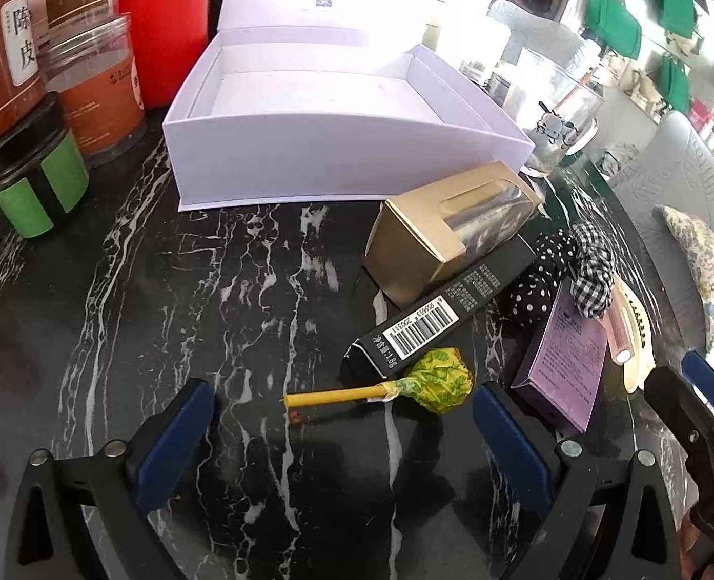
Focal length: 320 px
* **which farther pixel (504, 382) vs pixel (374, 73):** pixel (374, 73)
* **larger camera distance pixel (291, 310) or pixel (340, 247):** pixel (340, 247)
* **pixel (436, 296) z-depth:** 12.7 centimeters
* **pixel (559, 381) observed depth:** 12.7 centimeters
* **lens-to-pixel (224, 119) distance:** 12.0 centimeters
